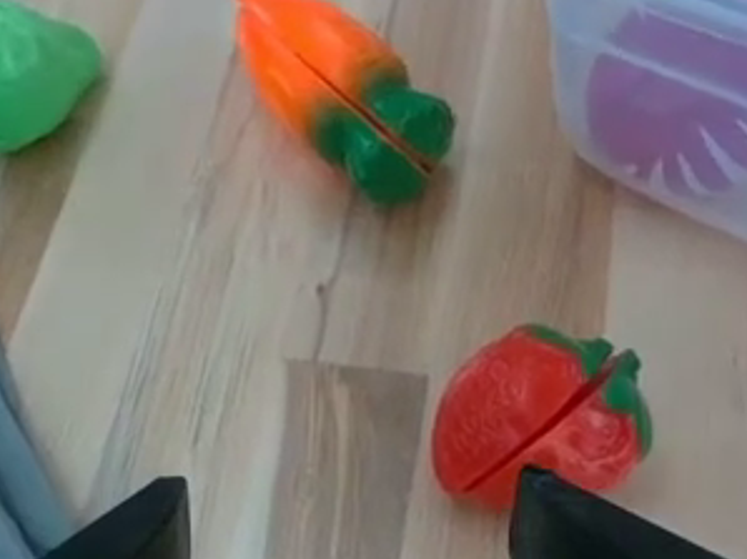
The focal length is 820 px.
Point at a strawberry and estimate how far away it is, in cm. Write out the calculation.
Position in the image: (540, 409)
Endpoints: (433, 433), (640, 392)
Span in the image = √((640 - 433)² + (433 - 392)²) = 211 px
Physical span ≈ 4.6 cm
Distance from the camera = focal length · physical span / span in the image = 820 · 4.6 / 211 = 17.9 cm
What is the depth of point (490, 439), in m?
0.180
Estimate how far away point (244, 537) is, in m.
0.215
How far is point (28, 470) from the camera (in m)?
0.227
